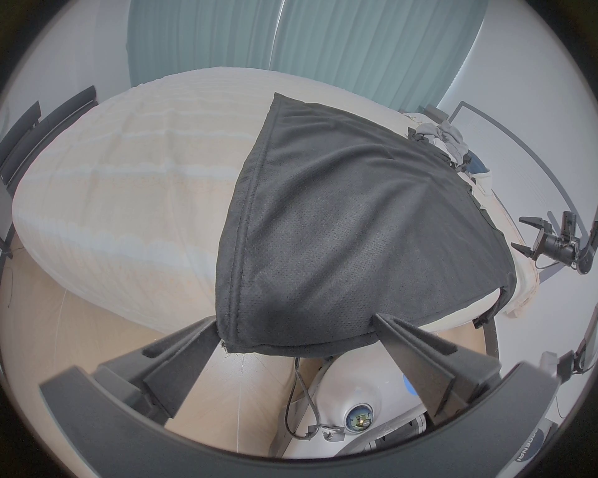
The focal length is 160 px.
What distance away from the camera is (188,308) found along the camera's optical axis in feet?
0.272

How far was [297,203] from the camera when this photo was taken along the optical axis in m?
0.116

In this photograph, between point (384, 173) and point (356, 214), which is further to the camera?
point (384, 173)

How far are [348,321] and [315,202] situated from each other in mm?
87

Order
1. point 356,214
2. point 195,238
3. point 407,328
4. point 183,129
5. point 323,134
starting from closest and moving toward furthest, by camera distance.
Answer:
point 407,328 < point 195,238 < point 356,214 < point 183,129 < point 323,134

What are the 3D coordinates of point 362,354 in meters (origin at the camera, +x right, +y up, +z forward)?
(0.111, -0.200, 0.232)

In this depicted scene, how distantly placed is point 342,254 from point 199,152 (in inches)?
6.23

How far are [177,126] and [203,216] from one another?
16.6 cm

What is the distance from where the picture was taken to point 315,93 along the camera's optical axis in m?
0.427

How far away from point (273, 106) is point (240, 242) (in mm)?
274

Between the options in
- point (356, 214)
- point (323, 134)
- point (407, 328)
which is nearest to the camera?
point (407, 328)

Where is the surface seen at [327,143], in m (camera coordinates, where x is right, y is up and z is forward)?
(0.037, 0.121, 0.184)

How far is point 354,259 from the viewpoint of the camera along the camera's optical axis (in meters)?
0.105

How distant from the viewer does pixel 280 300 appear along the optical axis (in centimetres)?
8.2

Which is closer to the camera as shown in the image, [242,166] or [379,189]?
[242,166]

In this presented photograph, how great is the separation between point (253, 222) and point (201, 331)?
68mm

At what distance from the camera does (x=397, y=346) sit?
0.064 metres

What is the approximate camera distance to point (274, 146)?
0.151m

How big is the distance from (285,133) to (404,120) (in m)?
1.078

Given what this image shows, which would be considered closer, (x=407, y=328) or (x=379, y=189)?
(x=407, y=328)

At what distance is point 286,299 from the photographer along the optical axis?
82 mm

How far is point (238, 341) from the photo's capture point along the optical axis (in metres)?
0.076

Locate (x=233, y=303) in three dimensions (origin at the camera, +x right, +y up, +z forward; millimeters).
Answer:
(-34, -33, 78)
